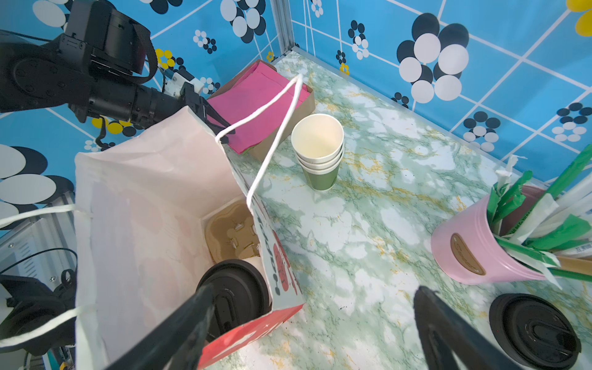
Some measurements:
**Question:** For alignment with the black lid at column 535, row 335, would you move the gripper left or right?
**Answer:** right

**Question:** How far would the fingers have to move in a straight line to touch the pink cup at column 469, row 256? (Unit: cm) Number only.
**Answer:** 29.6

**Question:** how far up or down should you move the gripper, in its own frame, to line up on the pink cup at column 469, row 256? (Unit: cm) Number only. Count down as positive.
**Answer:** 12.6

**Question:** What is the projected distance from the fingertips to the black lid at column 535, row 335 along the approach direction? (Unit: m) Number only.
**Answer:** 0.106

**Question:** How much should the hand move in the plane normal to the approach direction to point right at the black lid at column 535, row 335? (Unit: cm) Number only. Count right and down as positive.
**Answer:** [31.4, 22.0]

